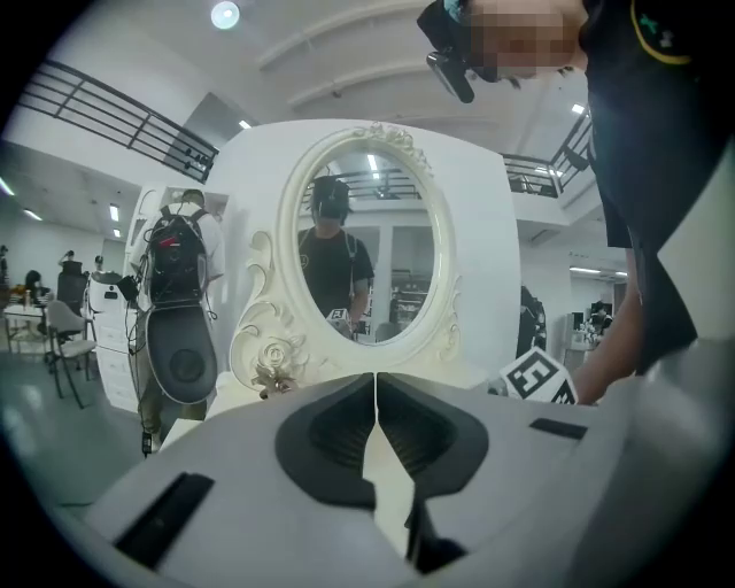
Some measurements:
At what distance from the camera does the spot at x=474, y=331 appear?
27.9 inches.
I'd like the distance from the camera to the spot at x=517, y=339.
27.7 inches.
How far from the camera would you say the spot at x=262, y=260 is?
11.4 inches.
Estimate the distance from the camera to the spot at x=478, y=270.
28.9 inches.
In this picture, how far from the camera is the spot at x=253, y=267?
11.0 inches.
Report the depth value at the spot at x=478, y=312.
28.1 inches.
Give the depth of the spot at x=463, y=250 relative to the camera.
29.4 inches.
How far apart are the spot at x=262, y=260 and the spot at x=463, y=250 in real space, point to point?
31.5 inches.
